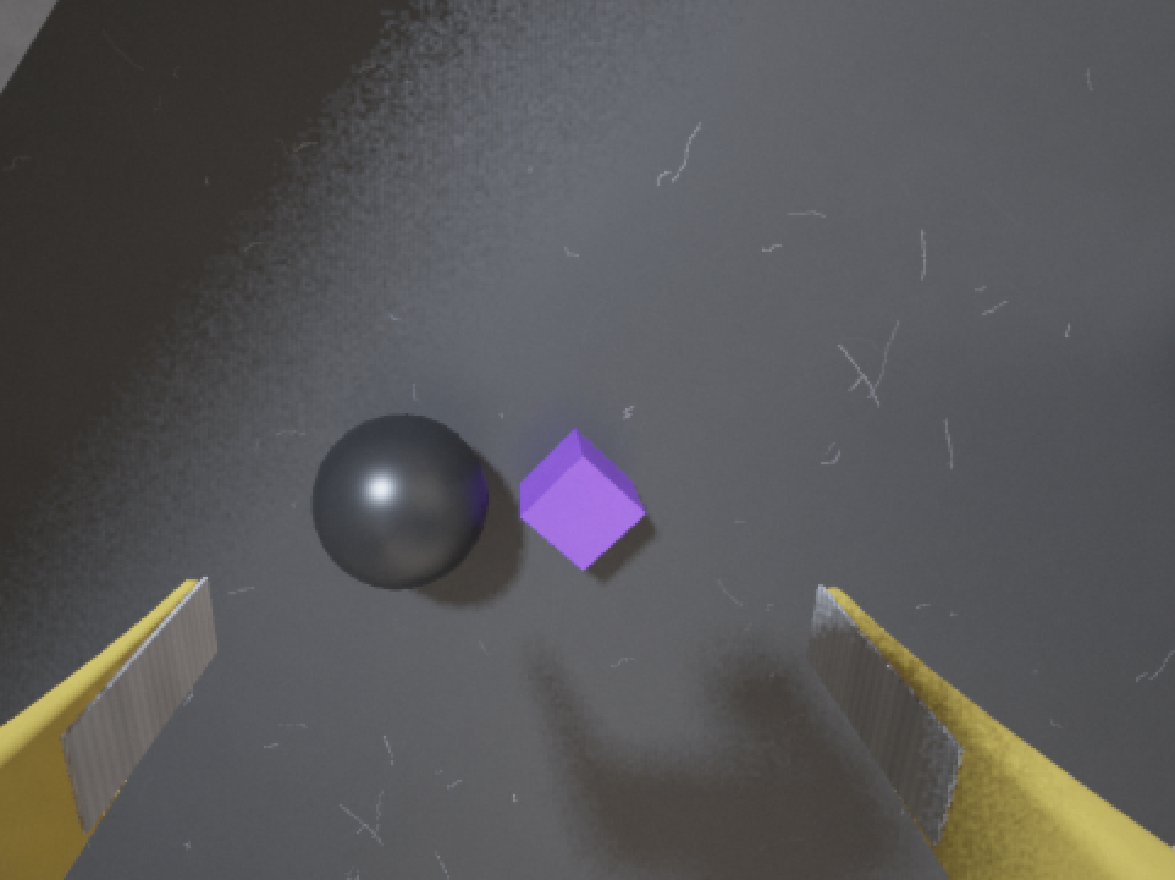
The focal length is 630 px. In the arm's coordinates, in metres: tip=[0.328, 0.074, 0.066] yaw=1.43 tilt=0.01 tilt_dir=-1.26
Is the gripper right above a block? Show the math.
Block: at (580, 499)
Going straight down, the gripper lands at: (516, 385)
Error right in the picture ≈ 0.025 m
Error up in the picture ≈ -0.036 m
Picture right, in the arm's axes = (cos(yaw), sin(yaw)) = (cos(1.43), sin(1.43)) = (0.140, 0.990)
Picture up, in the arm's axes = (-sin(yaw), cos(yaw)) = (-0.990, 0.140)
Move = error right × picture right + error up × picture up = 0.025 × (0.140, 0.990) + (-0.036) × (-0.990, 0.140) = (0.039, 0.020) m
Target = tip + move = (0.328, 0.074) + (0.039, 0.020) = (0.367, 0.094) m
Distance to move = √(0.039² + 0.020²) = 0.044 m
Lined up (within 0.02 m)? 0.044 ≥ 0.02, so no
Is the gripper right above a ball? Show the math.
Ball: at (399, 502)
Going straight down, the gripper lands at: (516, 385)
Error right in the picture ≈ -0.038 m
Error up in the picture ≈ -0.025 m
Picture right, in the arm's axes = (cos(yaw), sin(yaw)) = (cos(1.43), sin(1.43)) = (0.140, 0.990)
Picture up, in the arm's axes = (-sin(yaw), cos(yaw)) = (-0.990, 0.140)
Move = error right × picture right + error up × picture up = -0.038 × (0.140, 0.990) + (-0.025) × (-0.990, 0.140) = (0.019, -0.041) m
Target = tip + move = (0.328, 0.074) + (0.019, -0.041) = (0.347, 0.033) m
Distance to move = √(0.019² + (-0.041)²) = 0.045 m
Lined up (within 0.02 m)? 0.045 ≥ 0.02, so no
